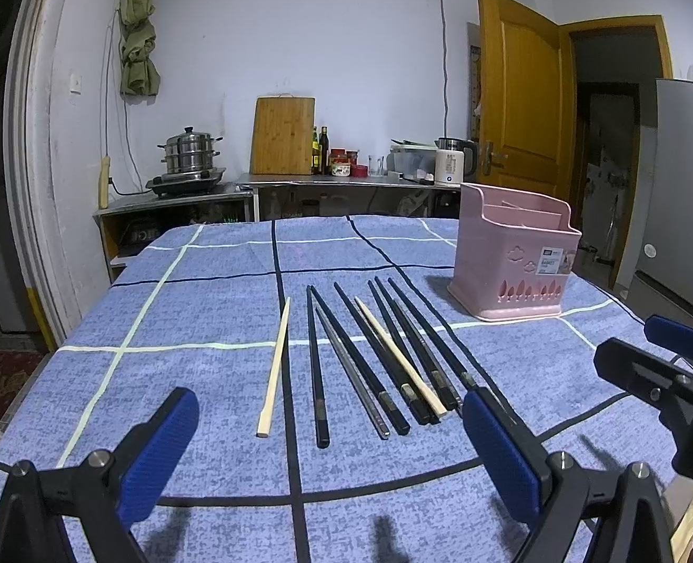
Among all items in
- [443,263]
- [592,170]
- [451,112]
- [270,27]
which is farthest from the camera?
[592,170]

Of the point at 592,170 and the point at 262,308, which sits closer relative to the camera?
the point at 262,308

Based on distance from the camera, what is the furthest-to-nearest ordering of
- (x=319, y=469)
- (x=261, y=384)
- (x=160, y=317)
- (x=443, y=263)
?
(x=443, y=263), (x=160, y=317), (x=261, y=384), (x=319, y=469)

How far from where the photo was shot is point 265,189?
154.2cm

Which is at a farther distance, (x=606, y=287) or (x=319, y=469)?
(x=606, y=287)

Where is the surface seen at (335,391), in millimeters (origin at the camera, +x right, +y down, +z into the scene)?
(-8, 82, 234)

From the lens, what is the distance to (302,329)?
310mm

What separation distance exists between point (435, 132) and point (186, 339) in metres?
1.913

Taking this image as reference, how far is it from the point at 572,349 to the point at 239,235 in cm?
56.8

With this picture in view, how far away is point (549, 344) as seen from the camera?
294 mm

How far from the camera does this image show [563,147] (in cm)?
159.9

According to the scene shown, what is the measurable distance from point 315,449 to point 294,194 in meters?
1.571

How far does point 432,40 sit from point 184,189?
1.667 metres

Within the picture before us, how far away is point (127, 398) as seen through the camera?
198 millimetres

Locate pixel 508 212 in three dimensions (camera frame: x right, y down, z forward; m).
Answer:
(0.190, -0.083, 0.342)

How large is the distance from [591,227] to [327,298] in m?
3.950

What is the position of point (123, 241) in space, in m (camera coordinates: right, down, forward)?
(-1.057, -0.204, 1.271)

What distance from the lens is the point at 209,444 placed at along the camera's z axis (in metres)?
0.175

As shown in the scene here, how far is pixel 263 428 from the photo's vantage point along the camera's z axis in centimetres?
19.1

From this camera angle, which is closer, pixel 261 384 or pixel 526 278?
pixel 261 384

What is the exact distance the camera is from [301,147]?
5.212 ft

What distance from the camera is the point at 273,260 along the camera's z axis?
1.553ft

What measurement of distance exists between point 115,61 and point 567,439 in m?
1.978
